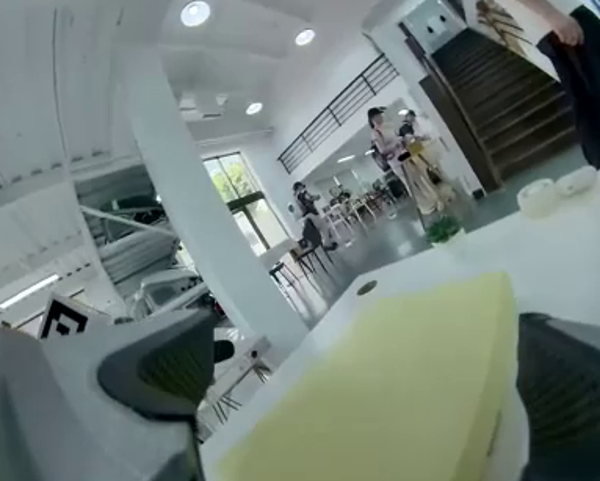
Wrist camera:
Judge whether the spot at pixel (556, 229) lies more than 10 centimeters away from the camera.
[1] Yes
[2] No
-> 1
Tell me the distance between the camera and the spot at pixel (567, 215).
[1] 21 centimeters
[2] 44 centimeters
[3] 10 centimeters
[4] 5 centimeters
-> 1
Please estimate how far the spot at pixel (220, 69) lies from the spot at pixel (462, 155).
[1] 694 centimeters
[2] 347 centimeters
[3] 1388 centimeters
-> 1
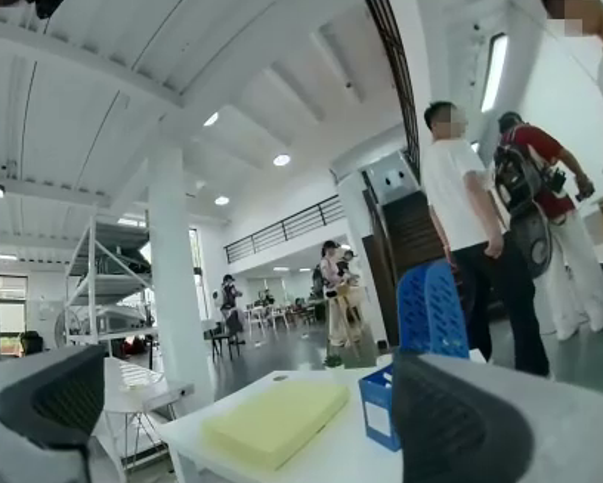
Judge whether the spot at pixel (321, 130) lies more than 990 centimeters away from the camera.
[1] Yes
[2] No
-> 2
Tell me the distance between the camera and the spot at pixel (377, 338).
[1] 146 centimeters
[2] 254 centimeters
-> 2
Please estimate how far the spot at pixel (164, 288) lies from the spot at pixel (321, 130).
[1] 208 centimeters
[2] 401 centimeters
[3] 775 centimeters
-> 3
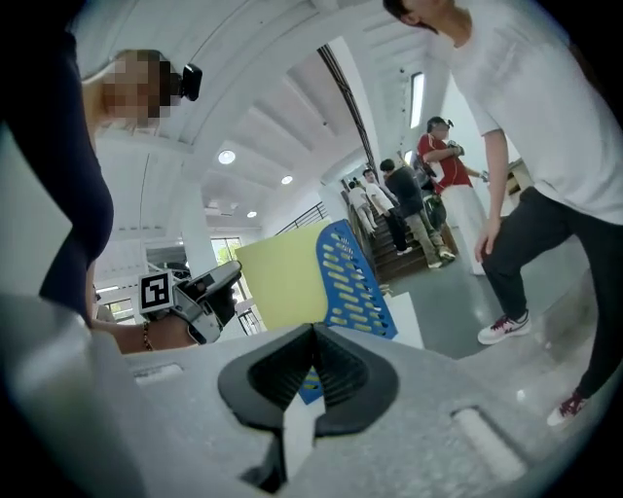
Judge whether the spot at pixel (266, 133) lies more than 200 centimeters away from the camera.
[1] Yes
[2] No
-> 1
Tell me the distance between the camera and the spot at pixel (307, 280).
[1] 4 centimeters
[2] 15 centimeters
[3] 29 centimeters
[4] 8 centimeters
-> 3
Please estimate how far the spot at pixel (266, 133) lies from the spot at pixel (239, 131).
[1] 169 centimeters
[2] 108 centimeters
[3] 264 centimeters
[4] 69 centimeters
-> 2
